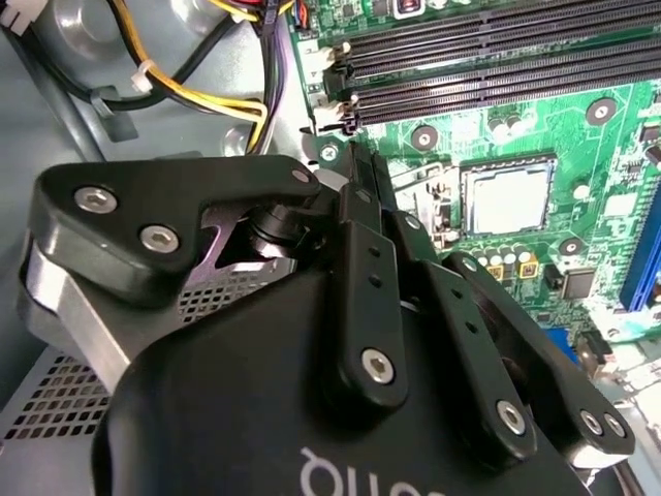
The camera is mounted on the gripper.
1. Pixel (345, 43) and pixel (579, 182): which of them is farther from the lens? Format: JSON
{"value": "pixel (579, 182)"}
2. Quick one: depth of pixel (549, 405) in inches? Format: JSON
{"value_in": 4}
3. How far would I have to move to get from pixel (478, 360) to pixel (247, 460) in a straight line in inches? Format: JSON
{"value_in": 2}
